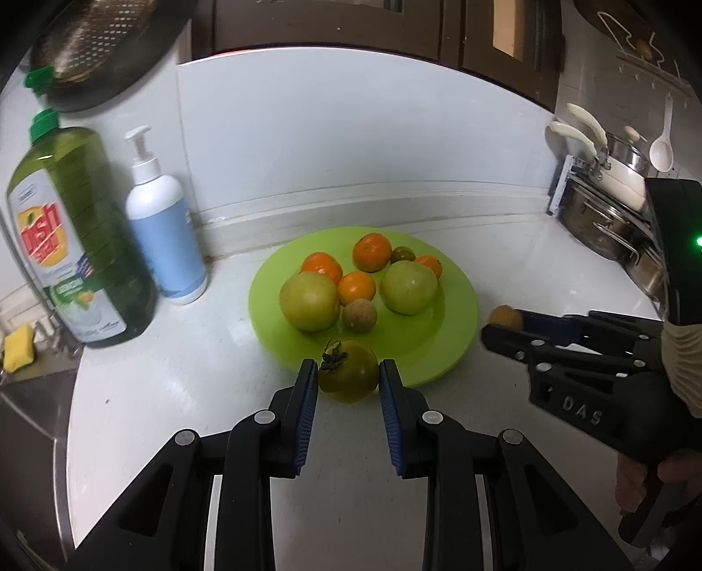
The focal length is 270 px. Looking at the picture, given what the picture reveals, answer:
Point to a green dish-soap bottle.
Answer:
(74, 237)

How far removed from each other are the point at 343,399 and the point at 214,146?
0.287 meters

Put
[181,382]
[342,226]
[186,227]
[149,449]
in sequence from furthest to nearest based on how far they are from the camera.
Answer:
[342,226], [186,227], [181,382], [149,449]

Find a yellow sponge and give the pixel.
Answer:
(18,351)

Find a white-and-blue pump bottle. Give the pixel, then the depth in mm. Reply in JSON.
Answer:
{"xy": [165, 228], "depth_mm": 193}

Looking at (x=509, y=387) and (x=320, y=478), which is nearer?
(x=320, y=478)

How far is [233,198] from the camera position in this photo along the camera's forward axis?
0.291 m

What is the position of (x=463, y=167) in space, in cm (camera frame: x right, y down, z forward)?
(19.1, -21.5, 37.6)

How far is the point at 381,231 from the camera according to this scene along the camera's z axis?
12.98 inches

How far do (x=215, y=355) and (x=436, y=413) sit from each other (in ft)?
0.654

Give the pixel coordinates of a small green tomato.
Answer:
(402, 254)

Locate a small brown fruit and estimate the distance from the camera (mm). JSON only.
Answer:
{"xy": [359, 316], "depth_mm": 219}

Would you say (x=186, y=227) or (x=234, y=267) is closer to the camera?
(x=186, y=227)

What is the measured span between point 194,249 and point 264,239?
107 mm

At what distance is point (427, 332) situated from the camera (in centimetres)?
23.3

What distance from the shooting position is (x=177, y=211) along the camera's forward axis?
0.646ft

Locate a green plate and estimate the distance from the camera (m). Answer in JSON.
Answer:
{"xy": [447, 334], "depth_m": 0.223}

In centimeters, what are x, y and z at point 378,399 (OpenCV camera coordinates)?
(2.3, 7.6, 19.2)

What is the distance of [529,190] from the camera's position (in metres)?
0.462

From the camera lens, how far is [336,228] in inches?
12.90

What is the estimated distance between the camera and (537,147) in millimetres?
391

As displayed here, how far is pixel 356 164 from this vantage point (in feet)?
1.053

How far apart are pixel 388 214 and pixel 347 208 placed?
6.6 cm
